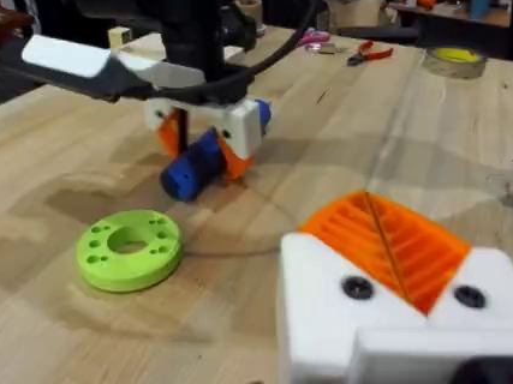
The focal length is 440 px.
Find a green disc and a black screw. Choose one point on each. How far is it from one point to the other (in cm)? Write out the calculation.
Green disc: pixel (129, 245), depth ≈ 39.9 cm
Black screw: pixel (356, 286), depth ≈ 11.2 cm
Gap across the image ≈ 14.9 cm
Depth gap = 39.9 − 11.2 = 28.7 cm
Total distance = √(gap across the image² + depth gap²) = √(14.9² + 28.7²) = 32.3 cm
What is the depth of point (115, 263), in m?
0.356
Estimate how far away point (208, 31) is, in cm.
37.8
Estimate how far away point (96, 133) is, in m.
0.581
